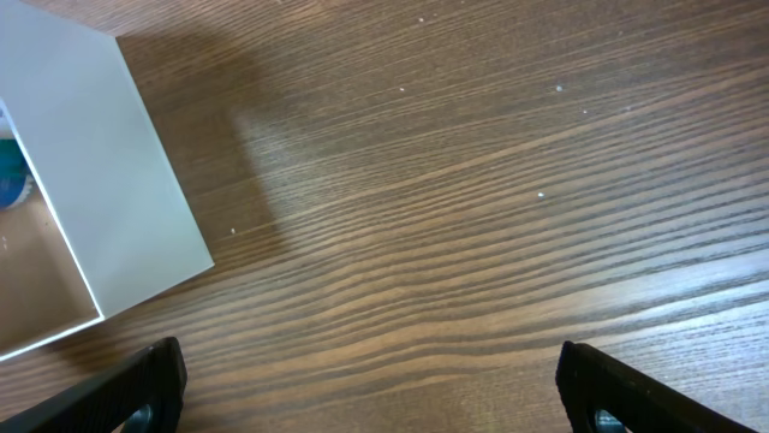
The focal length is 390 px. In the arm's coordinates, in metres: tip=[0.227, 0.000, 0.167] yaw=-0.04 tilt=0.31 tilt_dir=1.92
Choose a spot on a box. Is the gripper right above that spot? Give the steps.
Box: at (102, 244)
Spot straight below the gripper: (413, 230)
Gap right in the image ≈ -0.166 m
Gap up in the image ≈ 0.001 m
Image right, in the arm's axes = (cos(yaw), sin(yaw)) = (cos(-0.04), sin(-0.04)) = (0.999, -0.040)
Image up, in the arm's axes = (-sin(yaw), cos(yaw)) = (0.040, 0.999)
Move = gap right * image right + gap up * image up = -0.166 * (0.999, -0.040) + 0.001 * (0.040, 0.999) = (-0.166, 0.008) m
Target = tip + move = (0.227, 0.000) + (-0.166, 0.008) = (0.061, 0.008) m
Distance to move = sqrt((-0.166)^2 + 0.008^2) = 0.166 m
Lined up (within 0.02 m)? 0.166 >= 0.02, so no
